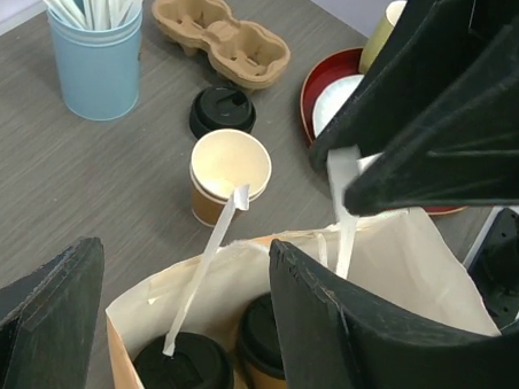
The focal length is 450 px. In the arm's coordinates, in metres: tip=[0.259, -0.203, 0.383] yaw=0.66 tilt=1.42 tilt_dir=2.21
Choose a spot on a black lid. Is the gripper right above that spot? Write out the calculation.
Black lid: pixel (190, 384)
Spot straight below the gripper: (152, 373)
Gap right in the picture: about 0.030 m
Gap up in the picture: about -0.010 m
Picture right, in the arm's axes = (cos(yaw), sin(yaw)) = (cos(0.66), sin(0.66)) = (0.790, 0.613)
Picture up, in the arm's axes = (-sin(yaw), cos(yaw)) = (-0.613, 0.790)
Move = gap right * picture right + gap up * picture up = 0.030 * (0.790, 0.613) + (-0.010) * (-0.613, 0.790) = (0.030, 0.010) m
Target = tip + move = (0.259, -0.203) + (0.030, 0.010) = (0.289, -0.193) m
Distance to move = sqrt(0.030^2 + 0.010^2) = 0.032 m
Lined up (within 0.02 m)? 0.032 >= 0.02, so no
